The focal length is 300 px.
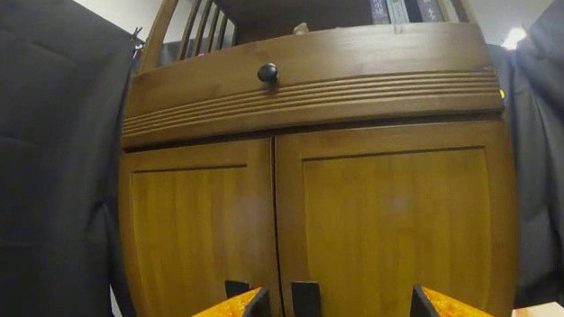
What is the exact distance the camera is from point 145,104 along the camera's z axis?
428 millimetres

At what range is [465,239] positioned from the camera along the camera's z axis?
0.811 feet

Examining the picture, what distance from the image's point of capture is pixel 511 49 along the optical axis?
1.063 m

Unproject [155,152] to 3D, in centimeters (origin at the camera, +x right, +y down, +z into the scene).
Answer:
(-18.7, -1.1, 39.6)

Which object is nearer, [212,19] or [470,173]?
[470,173]

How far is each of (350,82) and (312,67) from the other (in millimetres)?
56

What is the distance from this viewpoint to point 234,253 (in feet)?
1.083

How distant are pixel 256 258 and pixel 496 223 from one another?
276 mm

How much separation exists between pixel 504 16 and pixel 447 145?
1.701 meters

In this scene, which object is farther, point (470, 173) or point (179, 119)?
point (179, 119)

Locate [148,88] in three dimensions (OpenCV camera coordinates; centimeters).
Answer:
(-22.9, -13.1, 43.7)

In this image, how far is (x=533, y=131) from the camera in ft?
2.877

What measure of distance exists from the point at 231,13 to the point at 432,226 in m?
0.886

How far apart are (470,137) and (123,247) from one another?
1.687 ft

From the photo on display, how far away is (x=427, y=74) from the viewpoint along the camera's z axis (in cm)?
29.8

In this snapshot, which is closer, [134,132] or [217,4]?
[134,132]

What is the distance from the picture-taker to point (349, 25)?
2.396 ft

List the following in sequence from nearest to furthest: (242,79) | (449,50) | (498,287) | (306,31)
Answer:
(498,287) < (449,50) < (242,79) < (306,31)

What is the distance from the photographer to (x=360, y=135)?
307 mm

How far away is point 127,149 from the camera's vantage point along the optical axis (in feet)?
1.386

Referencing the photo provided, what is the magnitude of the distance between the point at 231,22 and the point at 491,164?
0.910 m

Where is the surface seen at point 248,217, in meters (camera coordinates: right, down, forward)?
(-0.041, 0.078, 0.332)

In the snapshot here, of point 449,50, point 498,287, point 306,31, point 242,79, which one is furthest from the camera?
point 306,31
